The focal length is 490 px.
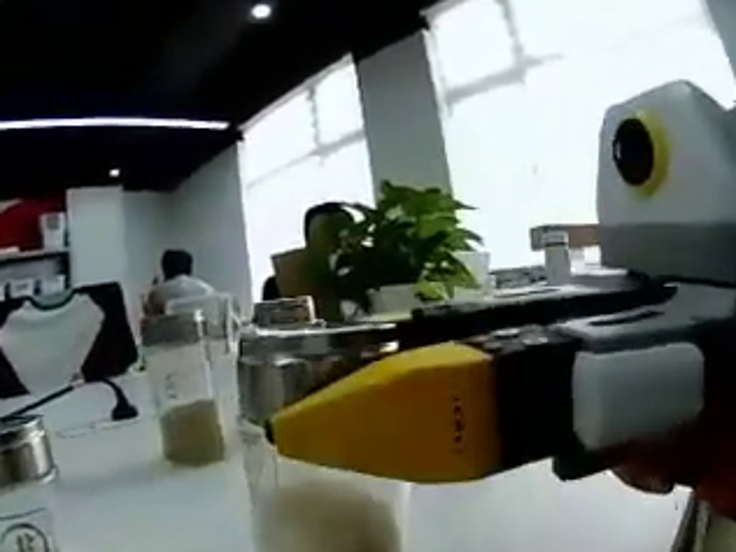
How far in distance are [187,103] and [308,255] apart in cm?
356.9

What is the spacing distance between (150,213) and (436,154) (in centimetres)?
372.9

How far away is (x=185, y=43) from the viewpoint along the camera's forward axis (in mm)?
3096

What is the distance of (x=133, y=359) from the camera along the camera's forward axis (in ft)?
3.700

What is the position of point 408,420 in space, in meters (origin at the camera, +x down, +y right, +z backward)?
(0.027, 0.008, -0.090)

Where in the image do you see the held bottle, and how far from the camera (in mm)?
[324, 525], 110 mm

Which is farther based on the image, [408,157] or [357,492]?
[408,157]

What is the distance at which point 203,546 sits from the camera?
21.1 cm

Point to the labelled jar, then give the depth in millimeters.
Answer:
[12, 501], 128 millimeters

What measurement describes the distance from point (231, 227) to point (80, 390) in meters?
3.943

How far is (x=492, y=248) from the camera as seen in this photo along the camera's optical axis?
2737 mm

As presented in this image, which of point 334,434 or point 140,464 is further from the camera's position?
point 140,464

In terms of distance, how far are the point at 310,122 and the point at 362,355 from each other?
3940 millimetres

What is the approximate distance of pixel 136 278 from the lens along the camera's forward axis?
4.967 m

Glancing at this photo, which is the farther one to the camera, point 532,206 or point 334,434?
point 532,206

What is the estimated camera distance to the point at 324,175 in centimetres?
373.9

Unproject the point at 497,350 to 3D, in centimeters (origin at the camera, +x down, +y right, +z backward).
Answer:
(1.4, 2.6, -9.4)

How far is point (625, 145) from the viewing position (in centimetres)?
14.1

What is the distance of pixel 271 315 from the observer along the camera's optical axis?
1.358 ft
